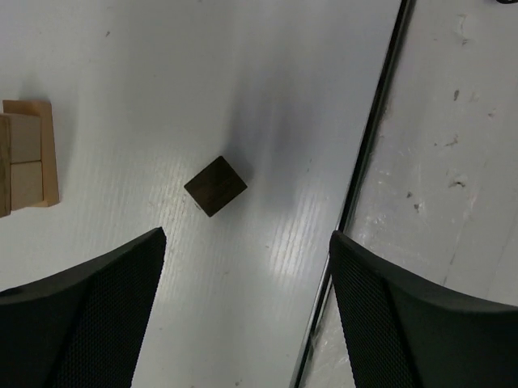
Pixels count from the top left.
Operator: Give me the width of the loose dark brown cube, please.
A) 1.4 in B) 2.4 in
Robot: A
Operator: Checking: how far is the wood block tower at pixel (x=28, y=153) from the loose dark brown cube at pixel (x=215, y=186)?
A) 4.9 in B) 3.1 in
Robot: A
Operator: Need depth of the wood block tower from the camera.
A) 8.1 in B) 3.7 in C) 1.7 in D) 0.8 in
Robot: A
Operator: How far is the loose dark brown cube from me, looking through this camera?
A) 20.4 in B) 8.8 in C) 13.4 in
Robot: B
